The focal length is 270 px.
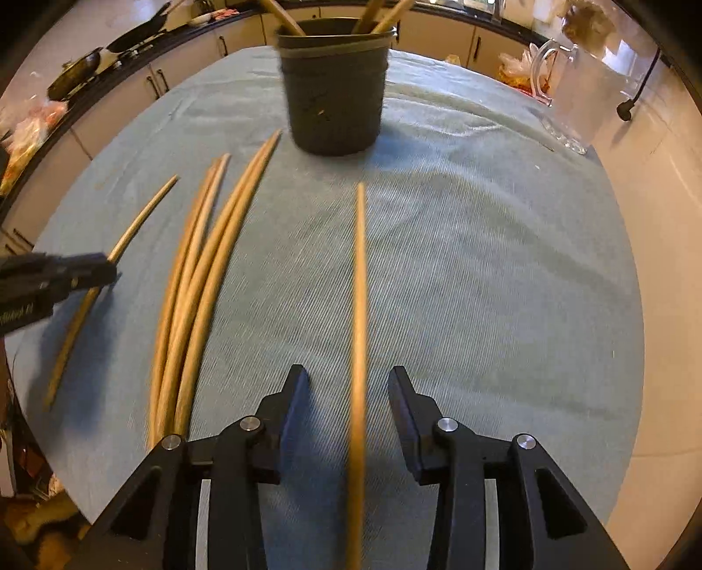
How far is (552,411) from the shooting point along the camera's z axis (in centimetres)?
11.4

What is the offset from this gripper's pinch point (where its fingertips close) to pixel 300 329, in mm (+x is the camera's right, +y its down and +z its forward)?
(-24, -23, 6)

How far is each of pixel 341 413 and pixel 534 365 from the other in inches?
4.41

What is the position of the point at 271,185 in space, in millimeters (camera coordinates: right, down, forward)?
(-52, -83, 173)

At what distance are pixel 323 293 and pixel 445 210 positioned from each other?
99 mm

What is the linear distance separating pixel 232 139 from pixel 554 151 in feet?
1.143

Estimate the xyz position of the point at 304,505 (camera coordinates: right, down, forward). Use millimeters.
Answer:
(-20, 98, 102)

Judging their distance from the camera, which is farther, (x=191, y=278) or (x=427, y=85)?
(x=427, y=85)

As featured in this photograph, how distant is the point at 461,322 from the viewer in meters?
0.135

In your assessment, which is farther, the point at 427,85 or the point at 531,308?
the point at 427,85

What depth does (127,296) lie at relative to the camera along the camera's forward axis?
0.472ft

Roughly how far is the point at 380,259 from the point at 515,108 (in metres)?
0.330

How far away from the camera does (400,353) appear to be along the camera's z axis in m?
0.130

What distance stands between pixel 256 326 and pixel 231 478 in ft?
0.297

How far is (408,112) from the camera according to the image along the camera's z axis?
0.693 feet

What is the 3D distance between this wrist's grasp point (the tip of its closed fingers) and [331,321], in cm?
2.9

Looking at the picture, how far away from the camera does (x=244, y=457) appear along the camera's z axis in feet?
0.200

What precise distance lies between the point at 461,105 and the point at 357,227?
22.8 cm

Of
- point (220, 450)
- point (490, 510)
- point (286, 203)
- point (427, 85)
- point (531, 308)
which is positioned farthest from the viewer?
point (427, 85)

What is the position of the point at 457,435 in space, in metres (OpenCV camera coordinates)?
(0.033, 0.040, 0.068)

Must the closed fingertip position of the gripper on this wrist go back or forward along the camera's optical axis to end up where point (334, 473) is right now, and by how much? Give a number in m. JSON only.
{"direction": "back", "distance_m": 0.020}

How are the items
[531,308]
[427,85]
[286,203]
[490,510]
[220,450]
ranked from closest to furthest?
[220,450] → [490,510] → [531,308] → [286,203] → [427,85]

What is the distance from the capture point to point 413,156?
7.23 inches

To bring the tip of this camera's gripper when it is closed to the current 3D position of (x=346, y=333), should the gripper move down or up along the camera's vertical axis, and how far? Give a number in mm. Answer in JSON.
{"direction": "up", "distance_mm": 21}

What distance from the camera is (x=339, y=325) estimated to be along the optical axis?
0.446 feet

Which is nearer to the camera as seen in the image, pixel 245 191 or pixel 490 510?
pixel 490 510

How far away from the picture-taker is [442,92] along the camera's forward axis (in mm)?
235
